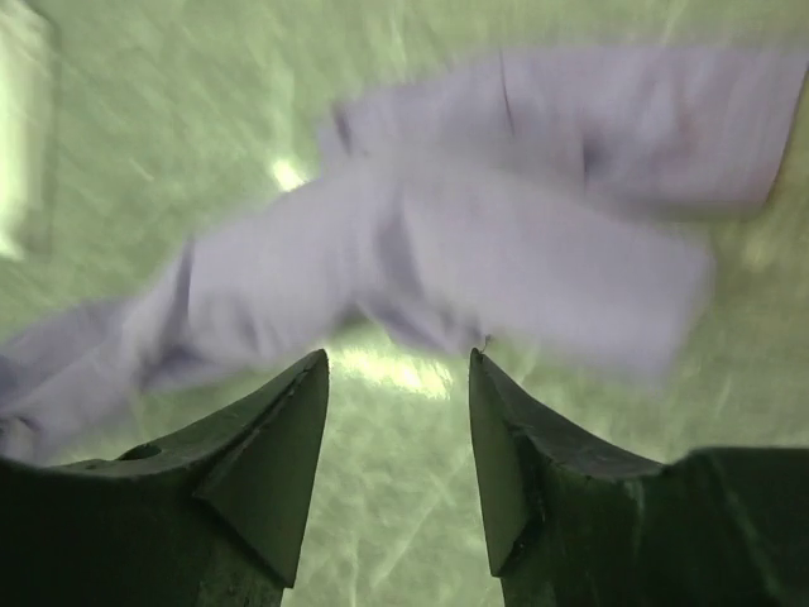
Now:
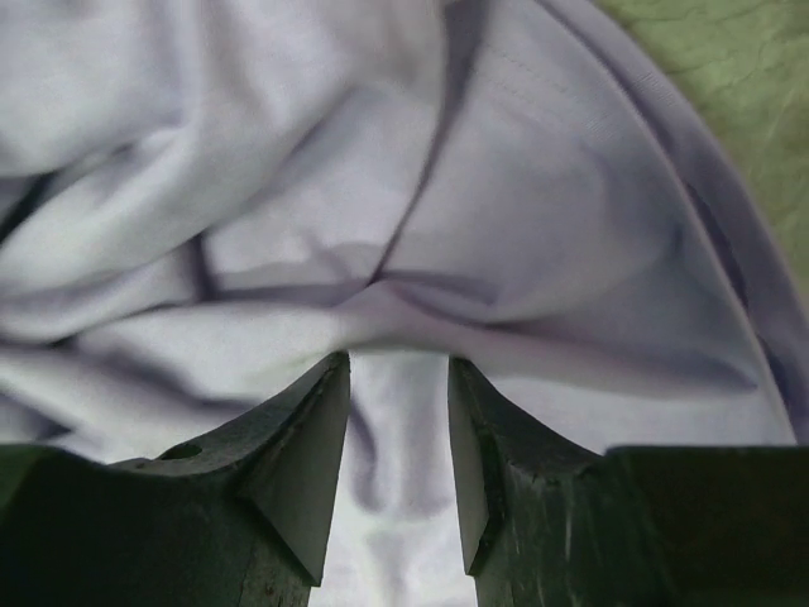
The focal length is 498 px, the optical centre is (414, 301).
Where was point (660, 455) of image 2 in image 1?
on the gripper
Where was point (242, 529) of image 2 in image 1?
on the gripper
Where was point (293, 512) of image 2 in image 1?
on the gripper
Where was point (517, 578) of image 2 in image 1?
on the gripper
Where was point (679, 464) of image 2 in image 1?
on the gripper
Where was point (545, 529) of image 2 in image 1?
on the gripper
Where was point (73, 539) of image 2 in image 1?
on the gripper
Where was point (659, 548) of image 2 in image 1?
on the gripper
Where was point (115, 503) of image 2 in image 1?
on the gripper
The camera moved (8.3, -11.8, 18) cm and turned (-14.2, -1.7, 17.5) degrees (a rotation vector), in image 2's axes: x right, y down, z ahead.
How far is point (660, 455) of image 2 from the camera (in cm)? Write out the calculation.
Same point in image 1: it moves with the camera, so can't triangulate
Estimated depth ≈ 3.4 cm
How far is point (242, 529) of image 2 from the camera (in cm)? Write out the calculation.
Same point in image 1: it moves with the camera, so can't triangulate
Estimated depth ≈ 6.2 cm
